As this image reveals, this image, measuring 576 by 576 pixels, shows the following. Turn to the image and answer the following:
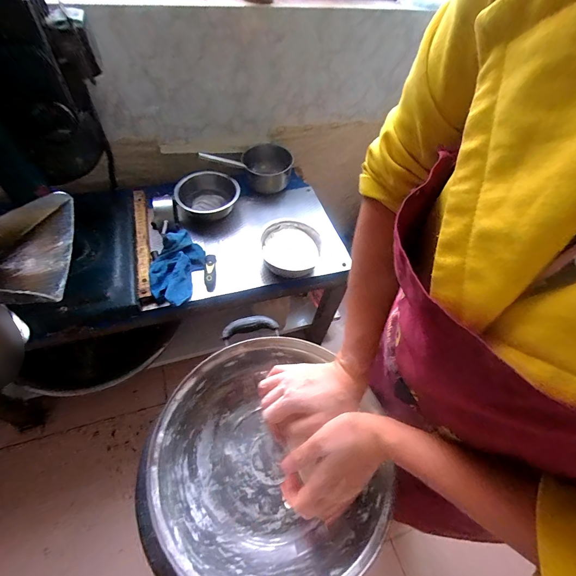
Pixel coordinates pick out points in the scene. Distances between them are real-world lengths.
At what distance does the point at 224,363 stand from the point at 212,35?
86.2 centimetres

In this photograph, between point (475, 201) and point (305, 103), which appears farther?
point (305, 103)

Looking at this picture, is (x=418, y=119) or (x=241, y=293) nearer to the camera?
(x=418, y=119)

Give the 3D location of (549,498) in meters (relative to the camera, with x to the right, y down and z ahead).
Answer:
(0.171, 0.137, 0.205)

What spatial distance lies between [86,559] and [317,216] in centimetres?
121.4

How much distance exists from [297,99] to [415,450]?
3.519 feet

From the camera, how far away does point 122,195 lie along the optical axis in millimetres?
938

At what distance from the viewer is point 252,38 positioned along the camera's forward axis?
2.900 ft

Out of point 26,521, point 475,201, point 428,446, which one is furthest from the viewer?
point 26,521

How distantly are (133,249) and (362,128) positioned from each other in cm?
89.4

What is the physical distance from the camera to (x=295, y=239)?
88.6 cm

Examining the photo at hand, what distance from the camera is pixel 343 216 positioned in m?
1.481

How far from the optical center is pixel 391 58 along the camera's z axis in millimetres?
1056

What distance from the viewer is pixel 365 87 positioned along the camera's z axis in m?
1.075

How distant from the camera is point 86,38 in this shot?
618 millimetres

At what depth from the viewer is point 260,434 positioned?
44.6cm

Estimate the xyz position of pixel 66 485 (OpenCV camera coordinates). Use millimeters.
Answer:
(-674, 602, 959)

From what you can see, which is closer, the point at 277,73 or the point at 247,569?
the point at 247,569

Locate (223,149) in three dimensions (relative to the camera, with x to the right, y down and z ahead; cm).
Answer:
(-21.5, -45.9, 104.8)

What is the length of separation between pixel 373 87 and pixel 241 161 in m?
0.530

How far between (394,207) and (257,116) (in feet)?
2.965

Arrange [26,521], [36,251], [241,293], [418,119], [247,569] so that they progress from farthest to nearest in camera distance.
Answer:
[26,521] → [241,293] → [36,251] → [247,569] → [418,119]

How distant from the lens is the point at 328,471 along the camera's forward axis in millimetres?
311
